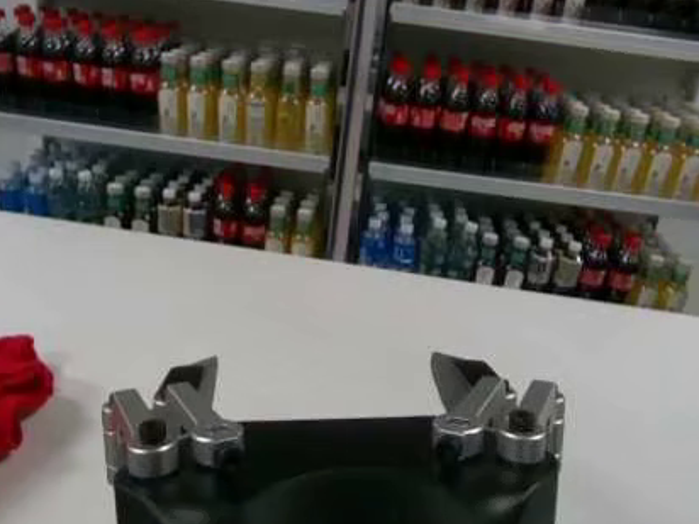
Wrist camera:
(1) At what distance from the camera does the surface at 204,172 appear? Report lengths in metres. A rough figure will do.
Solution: 1.67 m
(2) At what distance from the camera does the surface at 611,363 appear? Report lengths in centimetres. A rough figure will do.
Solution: 51 cm
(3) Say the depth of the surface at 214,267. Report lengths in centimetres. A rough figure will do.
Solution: 58 cm
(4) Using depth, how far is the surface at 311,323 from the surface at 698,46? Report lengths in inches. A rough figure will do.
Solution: 49 in
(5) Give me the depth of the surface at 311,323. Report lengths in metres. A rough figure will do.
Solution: 0.51 m
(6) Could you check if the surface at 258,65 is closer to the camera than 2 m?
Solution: Yes
